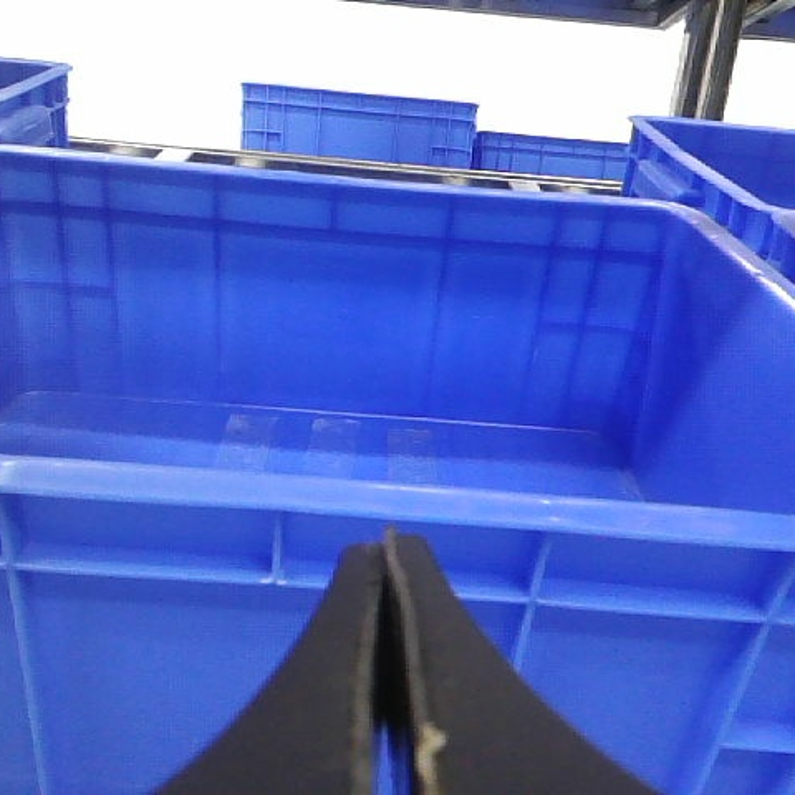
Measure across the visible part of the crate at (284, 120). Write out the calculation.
Actual size: about 43.0 cm
Opposite edges: (244, 115), (472, 136)
Apparent size = sqrt((472 - 244)^2 + (136 - 115)^2) = 229 px
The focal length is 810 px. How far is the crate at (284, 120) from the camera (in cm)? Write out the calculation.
Depth = focal length * actual size / apparent size = 810 * 43.0 / 229 = 152.1 cm
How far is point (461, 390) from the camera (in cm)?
53.9
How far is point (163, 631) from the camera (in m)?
0.227
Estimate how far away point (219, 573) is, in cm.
21.3
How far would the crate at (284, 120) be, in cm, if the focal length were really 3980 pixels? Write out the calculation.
Depth = focal length * actual size / apparent size = 3980 * 43.0 / 229 = 747.3 cm
